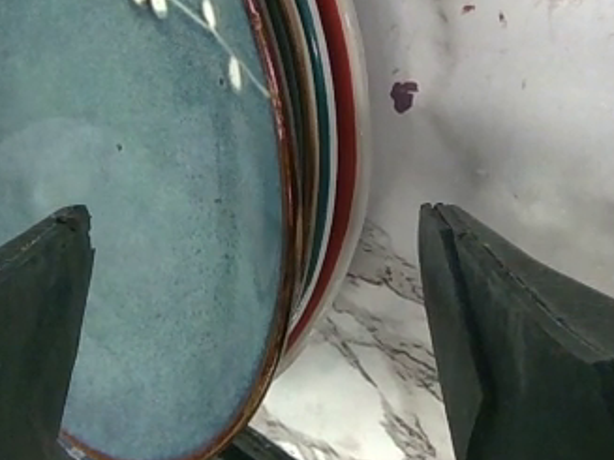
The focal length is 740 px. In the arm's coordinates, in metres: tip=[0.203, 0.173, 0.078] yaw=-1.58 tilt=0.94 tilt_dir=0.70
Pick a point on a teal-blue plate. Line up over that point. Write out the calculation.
Teal-blue plate: pixel (87, 62)
Where the gripper would land: (324, 198)
Error right in the picture ≈ -0.100 m
Error up in the picture ≈ 0.023 m
Picture right, in the arm's axes = (cos(yaw), sin(yaw)) = (cos(-1.58), sin(-1.58)) = (-0.009, -1.000)
Picture up, in the arm's axes = (-sin(yaw), cos(yaw)) = (1.000, -0.009)
Move = error right × picture right + error up × picture up = -0.100 × (-0.009, -1.000) + 0.023 × (1.000, -0.009) = (0.024, 0.100) m
Goal = tip + move = (0.203, 0.173) + (0.024, 0.100) = (0.227, 0.273) m
Length of the move = √(0.024² + 0.100²) = 0.103 m
Lined up to begin with (within 0.02 m)? 0.103 ≥ 0.02, so no
